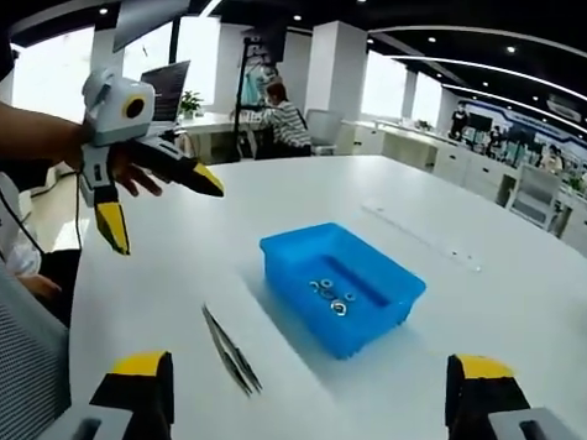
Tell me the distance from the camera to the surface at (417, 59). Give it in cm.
Maybe 447.0 centimeters.

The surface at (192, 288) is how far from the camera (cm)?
30.0 centimeters, roughly.

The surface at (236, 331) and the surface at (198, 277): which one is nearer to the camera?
Should be the surface at (236, 331).

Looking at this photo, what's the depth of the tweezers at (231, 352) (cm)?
About 22.2 centimeters.

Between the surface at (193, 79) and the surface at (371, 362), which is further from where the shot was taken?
The surface at (193, 79) is more distant.

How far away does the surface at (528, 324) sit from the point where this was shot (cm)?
Maybe 24.3 centimeters.

